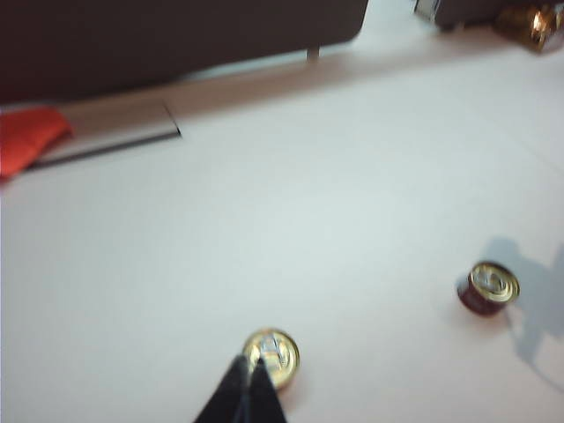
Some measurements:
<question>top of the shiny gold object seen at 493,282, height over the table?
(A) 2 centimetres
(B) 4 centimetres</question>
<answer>(B) 4 centimetres</answer>
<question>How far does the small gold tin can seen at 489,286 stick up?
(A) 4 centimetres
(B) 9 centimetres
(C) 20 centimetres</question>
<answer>(A) 4 centimetres</answer>
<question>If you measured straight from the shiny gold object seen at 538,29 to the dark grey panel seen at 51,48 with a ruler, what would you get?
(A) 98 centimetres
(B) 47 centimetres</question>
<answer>(A) 98 centimetres</answer>
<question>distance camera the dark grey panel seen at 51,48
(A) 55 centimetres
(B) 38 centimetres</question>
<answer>(A) 55 centimetres</answer>
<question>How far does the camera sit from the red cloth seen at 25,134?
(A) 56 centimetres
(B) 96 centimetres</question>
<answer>(A) 56 centimetres</answer>
